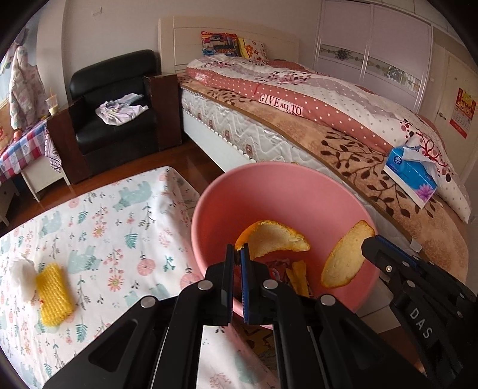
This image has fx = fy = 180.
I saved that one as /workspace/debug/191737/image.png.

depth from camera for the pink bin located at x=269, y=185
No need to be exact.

The depth is 11 inches.

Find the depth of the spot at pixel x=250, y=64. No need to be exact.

Roughly 47 inches.

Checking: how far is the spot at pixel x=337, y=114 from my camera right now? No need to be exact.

Estimated at 16 inches.

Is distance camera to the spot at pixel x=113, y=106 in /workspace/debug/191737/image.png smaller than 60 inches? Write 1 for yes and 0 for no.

1

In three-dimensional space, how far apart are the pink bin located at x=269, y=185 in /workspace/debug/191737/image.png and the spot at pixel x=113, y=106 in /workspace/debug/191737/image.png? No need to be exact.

Best guess: 48 inches.

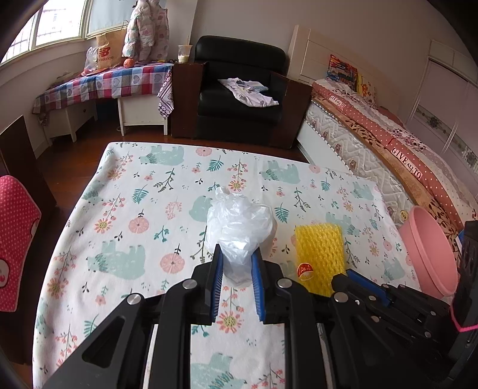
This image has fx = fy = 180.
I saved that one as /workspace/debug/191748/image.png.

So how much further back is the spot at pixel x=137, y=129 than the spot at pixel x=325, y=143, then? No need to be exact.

10 inches, approximately.

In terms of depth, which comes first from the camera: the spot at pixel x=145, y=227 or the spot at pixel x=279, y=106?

I'd say the spot at pixel x=145, y=227.

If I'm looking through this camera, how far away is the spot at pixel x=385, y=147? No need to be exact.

Approximately 23 inches.

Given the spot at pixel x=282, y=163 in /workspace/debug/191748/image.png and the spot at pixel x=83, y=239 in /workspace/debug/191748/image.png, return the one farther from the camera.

That would be the spot at pixel x=282, y=163 in /workspace/debug/191748/image.png.

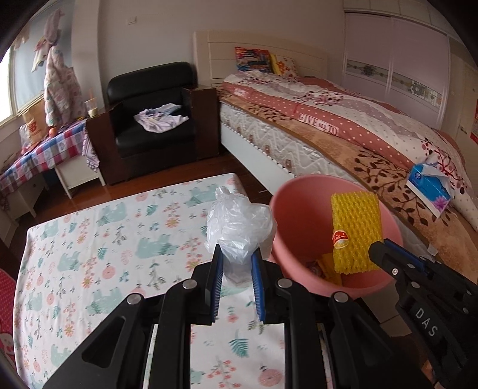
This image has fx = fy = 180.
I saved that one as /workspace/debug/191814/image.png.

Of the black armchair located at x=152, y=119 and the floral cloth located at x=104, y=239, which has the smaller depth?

The floral cloth, by the look of it.

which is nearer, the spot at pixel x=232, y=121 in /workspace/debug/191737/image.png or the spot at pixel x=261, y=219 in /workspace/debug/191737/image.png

The spot at pixel x=261, y=219 in /workspace/debug/191737/image.png is closer.

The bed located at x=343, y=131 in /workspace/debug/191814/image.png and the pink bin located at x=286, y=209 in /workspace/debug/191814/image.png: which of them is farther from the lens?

I'd go with the bed.

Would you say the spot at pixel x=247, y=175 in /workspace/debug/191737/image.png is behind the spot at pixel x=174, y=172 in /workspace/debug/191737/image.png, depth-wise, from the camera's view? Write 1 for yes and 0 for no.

0

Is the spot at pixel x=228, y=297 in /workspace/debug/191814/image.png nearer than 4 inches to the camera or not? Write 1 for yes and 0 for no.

0

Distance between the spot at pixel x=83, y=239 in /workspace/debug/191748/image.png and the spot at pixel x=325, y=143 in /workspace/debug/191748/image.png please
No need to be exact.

Looks like 46 inches.

